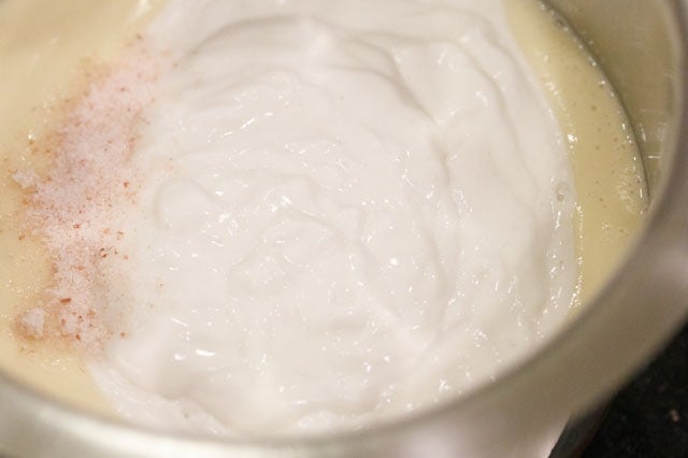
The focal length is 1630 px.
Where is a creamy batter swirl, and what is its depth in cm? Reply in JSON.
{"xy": [319, 189], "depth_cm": 35.8}
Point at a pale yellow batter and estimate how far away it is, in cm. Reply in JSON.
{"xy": [86, 37], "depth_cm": 39.7}
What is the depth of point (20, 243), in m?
0.361
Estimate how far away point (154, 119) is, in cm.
37.3
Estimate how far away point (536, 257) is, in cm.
35.5
